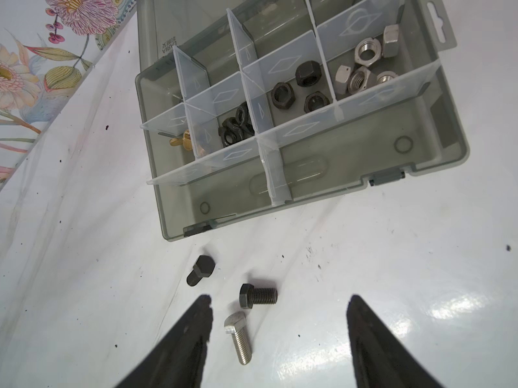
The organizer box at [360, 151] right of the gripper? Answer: Yes
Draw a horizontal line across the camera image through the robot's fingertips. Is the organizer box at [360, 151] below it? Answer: No
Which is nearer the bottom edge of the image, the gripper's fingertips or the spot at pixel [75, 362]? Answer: The spot at pixel [75, 362]
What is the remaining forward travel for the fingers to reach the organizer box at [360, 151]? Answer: 5.9 inches
